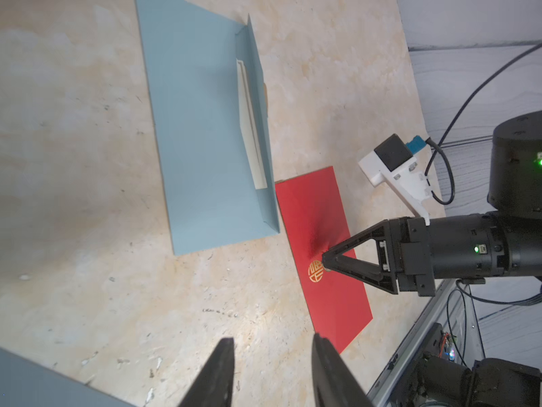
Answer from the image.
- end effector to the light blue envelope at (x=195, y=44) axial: 20.0 centimeters.
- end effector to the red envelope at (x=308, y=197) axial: 20.3 centimeters.
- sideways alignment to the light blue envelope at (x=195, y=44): Left by 6.8 centimeters.
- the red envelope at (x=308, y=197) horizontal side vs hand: Right.
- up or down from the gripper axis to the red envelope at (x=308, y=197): Down.
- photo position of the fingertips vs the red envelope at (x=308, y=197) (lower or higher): Lower.
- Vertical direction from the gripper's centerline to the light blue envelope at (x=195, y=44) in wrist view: Up.
